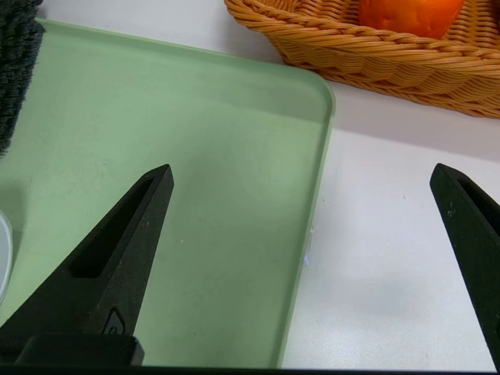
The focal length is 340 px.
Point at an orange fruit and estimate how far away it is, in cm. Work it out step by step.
Pixel: (420, 17)
Endpoints: (359, 19), (455, 19)
Span in pixels = 455 − 359 = 96 px
Actual span ≈ 6.7 cm
Distance = focal length × actual span / span in pixels = 340 × 6.7 / 96 = 23.7 cm
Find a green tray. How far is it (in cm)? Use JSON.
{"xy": [140, 103], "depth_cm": 28.6}
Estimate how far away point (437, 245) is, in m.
0.247
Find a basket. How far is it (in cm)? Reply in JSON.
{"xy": [483, 73], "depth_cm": 19.9}
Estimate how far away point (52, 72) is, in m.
0.297
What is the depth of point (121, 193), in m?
0.260
